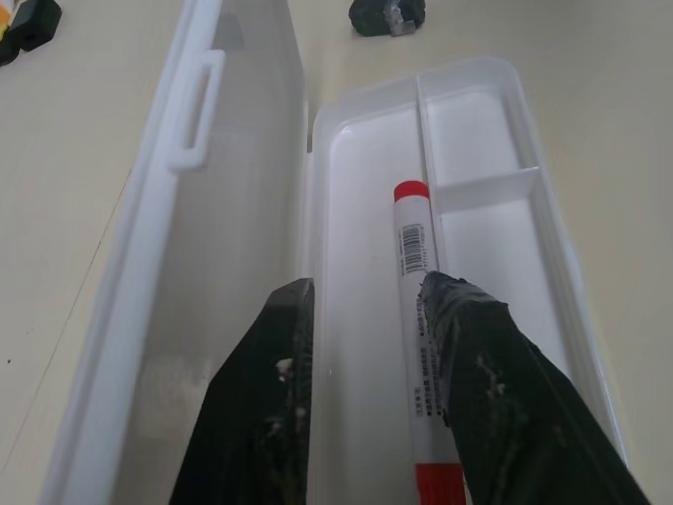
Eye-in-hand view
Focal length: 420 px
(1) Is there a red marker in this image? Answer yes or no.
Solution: yes
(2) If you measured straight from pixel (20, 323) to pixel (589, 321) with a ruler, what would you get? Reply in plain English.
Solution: Around 0.29 meters.
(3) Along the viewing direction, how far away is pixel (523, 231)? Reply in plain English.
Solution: Maybe 0.15 meters.
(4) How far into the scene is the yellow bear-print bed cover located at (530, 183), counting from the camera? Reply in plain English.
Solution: I can't find the yellow bear-print bed cover in this picture.
